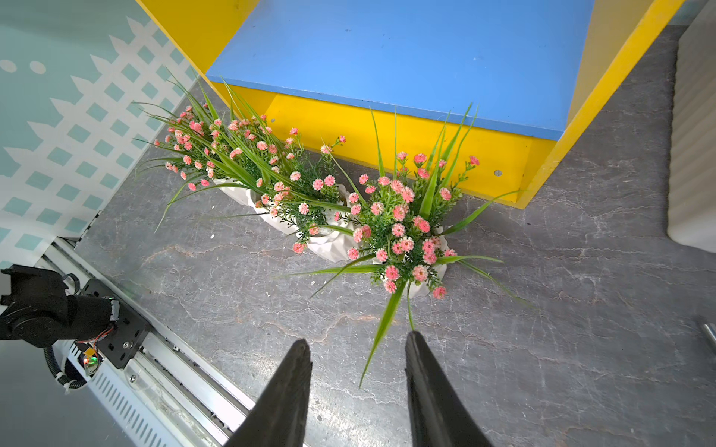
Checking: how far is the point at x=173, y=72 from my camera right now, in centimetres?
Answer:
about 70.6 centimetres
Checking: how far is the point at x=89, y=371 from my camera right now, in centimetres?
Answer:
about 41.3 centimetres
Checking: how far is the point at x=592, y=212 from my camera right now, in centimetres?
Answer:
about 31.4 centimetres
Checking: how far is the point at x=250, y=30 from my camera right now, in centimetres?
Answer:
about 42.3 centimetres
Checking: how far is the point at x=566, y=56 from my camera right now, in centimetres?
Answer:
about 24.5 centimetres
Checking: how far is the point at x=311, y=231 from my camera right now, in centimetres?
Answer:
about 26.1 centimetres
